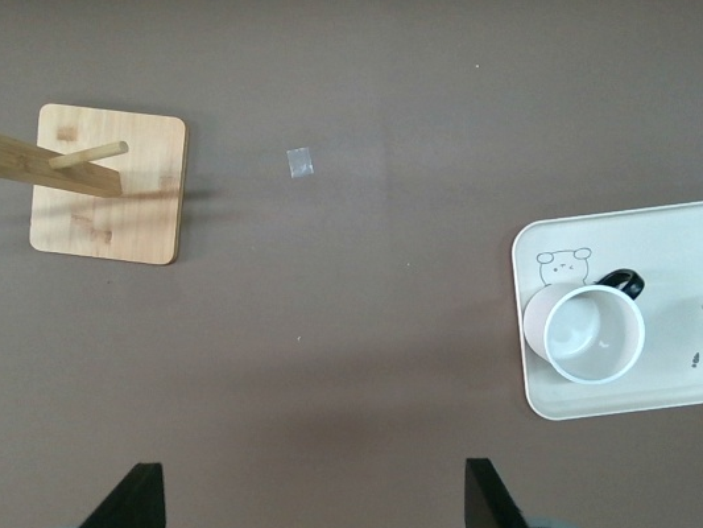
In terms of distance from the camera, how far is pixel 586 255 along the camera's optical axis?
559 mm

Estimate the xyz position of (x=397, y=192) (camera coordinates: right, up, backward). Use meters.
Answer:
(0.050, 0.078, -0.560)

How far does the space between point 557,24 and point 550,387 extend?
15.53 inches

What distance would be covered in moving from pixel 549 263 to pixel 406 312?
165 millimetres

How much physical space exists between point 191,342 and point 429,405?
0.899 feet

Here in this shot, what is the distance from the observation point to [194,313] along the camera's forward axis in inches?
22.30

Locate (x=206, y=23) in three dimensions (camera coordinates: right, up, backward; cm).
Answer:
(-15.8, 26.1, -55.9)

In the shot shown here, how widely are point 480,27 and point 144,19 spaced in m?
0.36

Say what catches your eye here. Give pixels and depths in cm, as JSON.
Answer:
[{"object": "small tape square", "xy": [301, 163], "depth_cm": 56.1}]

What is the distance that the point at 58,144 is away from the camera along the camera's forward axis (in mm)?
556

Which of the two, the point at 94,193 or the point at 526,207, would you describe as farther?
the point at 526,207

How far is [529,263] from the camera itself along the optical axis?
559mm

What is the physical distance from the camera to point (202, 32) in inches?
22.02

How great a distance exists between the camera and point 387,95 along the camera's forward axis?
1.830 ft

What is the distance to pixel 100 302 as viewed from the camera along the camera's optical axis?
0.57 metres

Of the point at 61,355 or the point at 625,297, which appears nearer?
the point at 625,297

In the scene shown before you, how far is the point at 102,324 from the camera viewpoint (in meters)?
0.57

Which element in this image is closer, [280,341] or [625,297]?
[625,297]
